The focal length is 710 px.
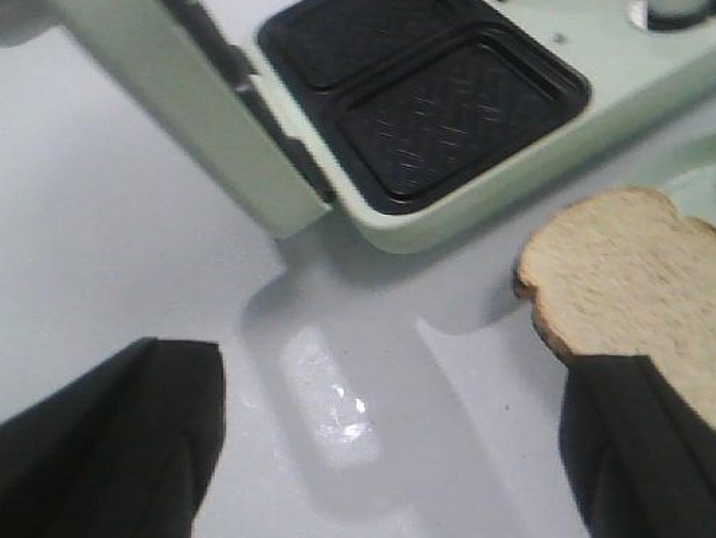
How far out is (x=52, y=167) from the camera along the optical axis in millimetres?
609

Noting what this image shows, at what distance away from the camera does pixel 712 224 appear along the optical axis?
36.5 centimetres

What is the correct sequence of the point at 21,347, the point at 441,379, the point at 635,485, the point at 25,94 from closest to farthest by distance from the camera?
the point at 635,485 < the point at 441,379 < the point at 21,347 < the point at 25,94

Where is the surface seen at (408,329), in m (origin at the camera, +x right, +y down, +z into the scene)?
(0.028, 0.033, 0.392)

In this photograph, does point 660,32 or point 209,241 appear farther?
point 209,241

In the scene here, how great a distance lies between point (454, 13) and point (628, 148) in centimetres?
14.3

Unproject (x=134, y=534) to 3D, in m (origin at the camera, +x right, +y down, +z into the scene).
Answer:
(-0.023, 0.028, 0.078)

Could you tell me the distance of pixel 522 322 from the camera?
372 mm

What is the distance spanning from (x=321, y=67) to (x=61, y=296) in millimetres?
237

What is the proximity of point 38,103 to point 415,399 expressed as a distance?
50.7cm

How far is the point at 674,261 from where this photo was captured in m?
0.338

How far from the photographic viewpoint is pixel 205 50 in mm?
263

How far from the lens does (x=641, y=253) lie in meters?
0.342

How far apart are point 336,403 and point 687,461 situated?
11.95 inches

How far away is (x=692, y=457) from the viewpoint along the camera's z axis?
85 millimetres

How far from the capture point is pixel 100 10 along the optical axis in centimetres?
23.9

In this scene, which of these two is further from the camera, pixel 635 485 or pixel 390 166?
pixel 390 166

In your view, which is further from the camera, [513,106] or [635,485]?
[513,106]

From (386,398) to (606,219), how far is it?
0.145 m

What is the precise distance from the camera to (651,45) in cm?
37.8

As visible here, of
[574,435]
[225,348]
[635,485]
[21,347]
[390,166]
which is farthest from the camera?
[21,347]

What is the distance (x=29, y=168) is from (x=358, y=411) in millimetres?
403

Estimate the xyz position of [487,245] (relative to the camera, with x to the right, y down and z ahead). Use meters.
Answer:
(0.075, -0.013, 0.406)
